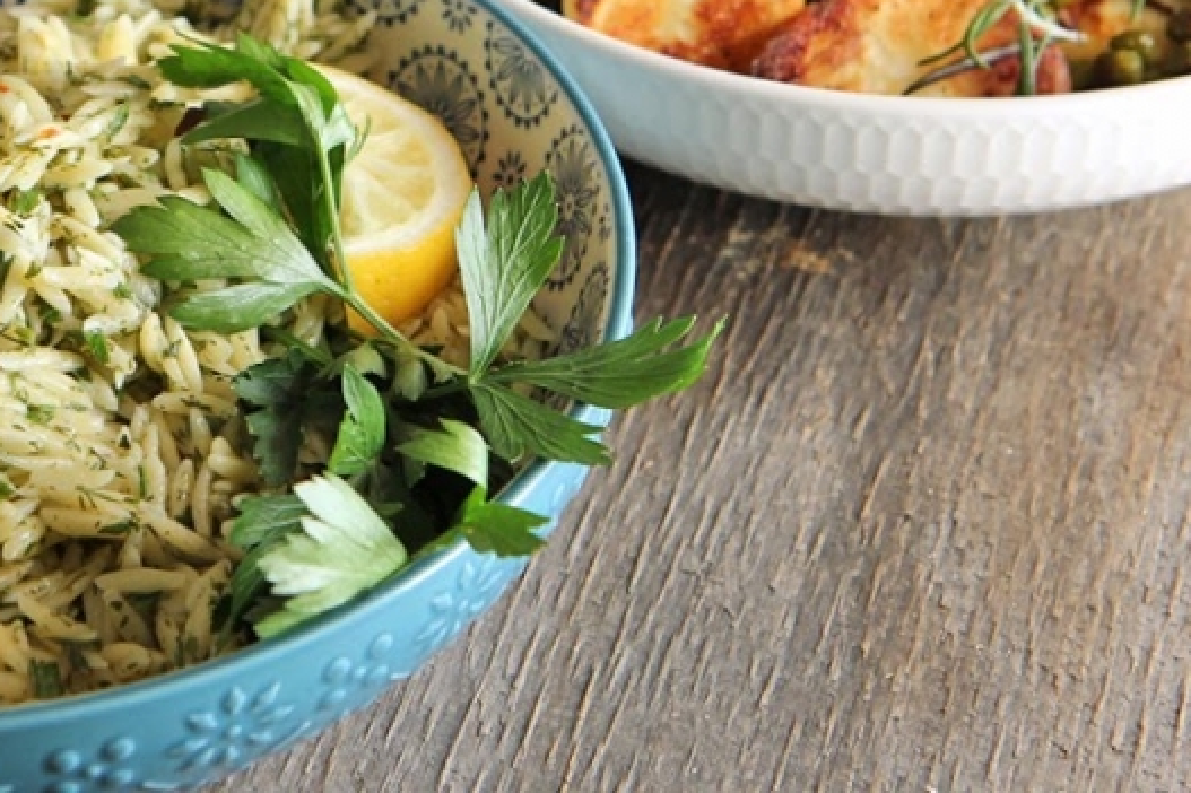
Looking at the roasted potato slice at pixel 898,44 and the point at 98,346, the one further back is the roasted potato slice at pixel 898,44.
Along the optical axis, the rosemary sprig at pixel 1018,3 is offset behind the flat-leaf parsley sprig at pixel 369,385 by 101 mm.
The z-distance from the camera to the lemon wedge is 599 mm.
